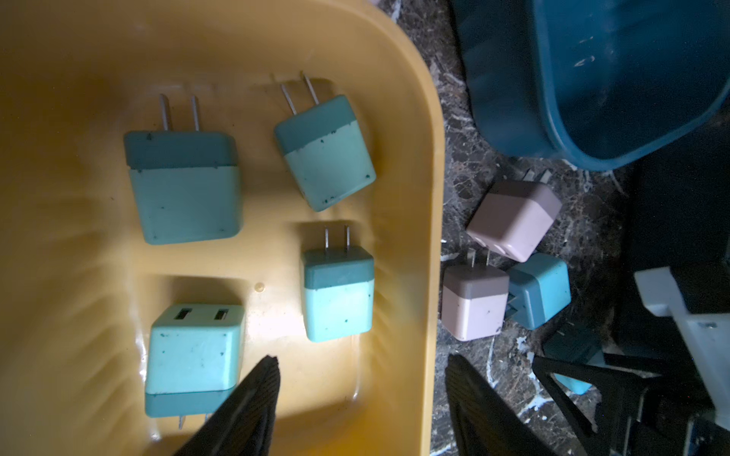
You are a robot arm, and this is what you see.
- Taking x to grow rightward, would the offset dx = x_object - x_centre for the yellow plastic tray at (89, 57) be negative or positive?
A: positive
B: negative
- B
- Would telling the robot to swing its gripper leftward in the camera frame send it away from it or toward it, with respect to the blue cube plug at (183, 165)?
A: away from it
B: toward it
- B
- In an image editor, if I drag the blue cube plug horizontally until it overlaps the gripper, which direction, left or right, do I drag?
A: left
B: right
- B
